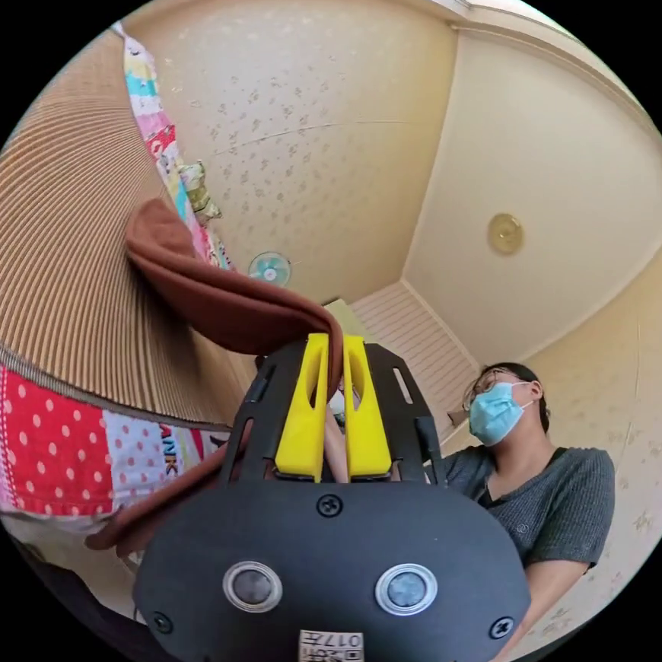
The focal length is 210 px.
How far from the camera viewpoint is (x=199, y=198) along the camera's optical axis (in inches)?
43.99

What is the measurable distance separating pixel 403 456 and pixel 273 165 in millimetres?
1998

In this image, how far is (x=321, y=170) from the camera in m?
1.645

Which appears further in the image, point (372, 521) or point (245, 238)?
point (245, 238)

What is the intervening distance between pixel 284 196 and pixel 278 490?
211.0cm

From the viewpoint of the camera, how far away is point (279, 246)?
211.2cm

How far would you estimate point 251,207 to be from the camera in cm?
162.0

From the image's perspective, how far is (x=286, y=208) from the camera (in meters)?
1.807

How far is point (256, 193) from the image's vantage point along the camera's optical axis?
5.068 feet

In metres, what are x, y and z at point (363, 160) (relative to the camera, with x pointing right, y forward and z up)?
(0.298, 1.720, 1.683)

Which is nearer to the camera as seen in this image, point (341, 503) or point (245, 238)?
point (341, 503)

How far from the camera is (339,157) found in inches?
62.93

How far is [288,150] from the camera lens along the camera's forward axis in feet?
4.463

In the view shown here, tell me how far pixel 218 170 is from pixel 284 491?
1.903 m

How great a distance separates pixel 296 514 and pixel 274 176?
2.035 meters

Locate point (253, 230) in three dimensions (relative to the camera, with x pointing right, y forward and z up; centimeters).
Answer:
(-72.9, 180.4, 93.6)

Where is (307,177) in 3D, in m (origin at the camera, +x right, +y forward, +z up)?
(-0.222, 1.647, 1.378)

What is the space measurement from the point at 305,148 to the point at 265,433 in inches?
81.17

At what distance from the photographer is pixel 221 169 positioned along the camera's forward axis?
1225 millimetres
